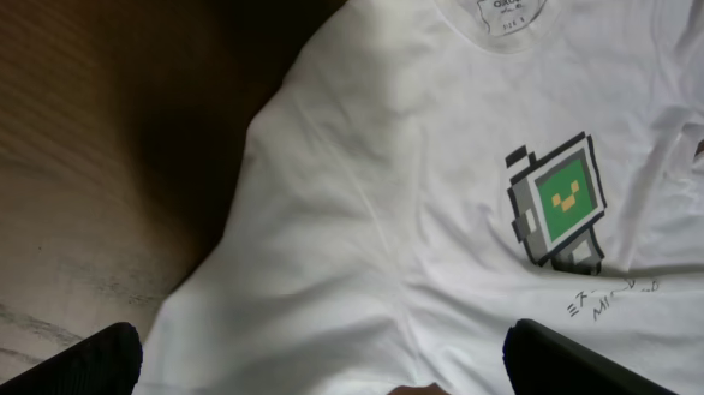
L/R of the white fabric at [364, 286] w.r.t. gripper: Right.
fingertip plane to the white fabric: 137 millimeters.
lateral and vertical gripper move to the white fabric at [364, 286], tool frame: 27 millimeters to the right / 90 millimeters down.
